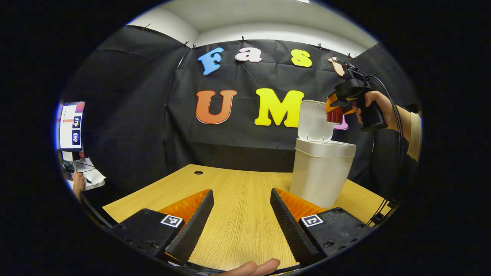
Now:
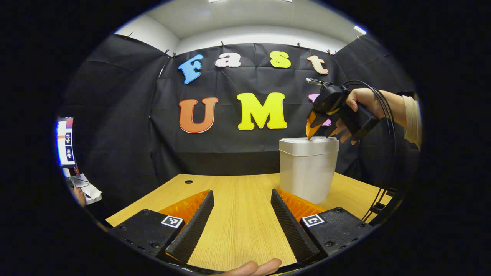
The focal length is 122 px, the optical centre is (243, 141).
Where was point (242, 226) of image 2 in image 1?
[246, 224]
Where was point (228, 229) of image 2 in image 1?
[232, 225]
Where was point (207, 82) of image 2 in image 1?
[226, 75]
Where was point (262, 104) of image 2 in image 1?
[281, 101]
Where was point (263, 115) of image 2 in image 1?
[281, 112]
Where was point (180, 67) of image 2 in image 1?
[200, 59]
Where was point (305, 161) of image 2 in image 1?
[321, 163]
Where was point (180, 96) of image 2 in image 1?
[198, 86]
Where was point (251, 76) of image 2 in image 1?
[271, 72]
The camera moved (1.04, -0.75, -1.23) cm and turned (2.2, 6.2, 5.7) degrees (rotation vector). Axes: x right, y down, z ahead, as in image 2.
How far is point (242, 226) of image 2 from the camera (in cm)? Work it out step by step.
Same point in image 1: (246, 224)
Lens distortion: too large to triangulate
Depth ≈ 26.6 cm
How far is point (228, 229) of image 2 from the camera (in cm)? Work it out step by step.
Same point in image 1: (232, 225)
Lens distortion: too large to triangulate
Depth ≈ 25.3 cm
